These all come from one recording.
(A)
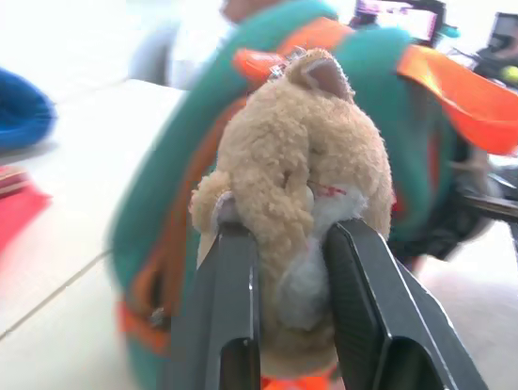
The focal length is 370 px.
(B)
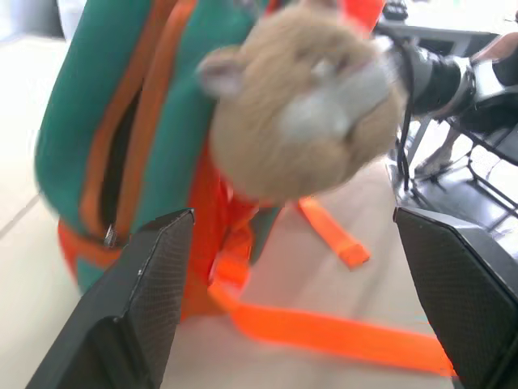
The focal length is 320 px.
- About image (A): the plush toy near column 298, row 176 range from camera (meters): 0.09
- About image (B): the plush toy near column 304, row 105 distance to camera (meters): 0.12
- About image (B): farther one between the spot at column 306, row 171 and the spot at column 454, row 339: spot at column 306, row 171
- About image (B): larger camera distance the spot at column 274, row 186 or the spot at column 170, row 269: spot at column 274, row 186
